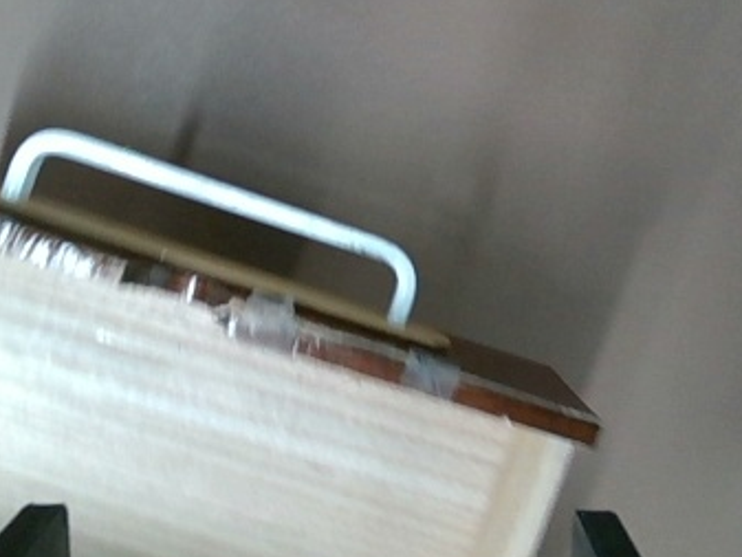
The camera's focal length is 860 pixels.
Is the handle within a radius of 10 centimetres around the gripper fingertips?
no

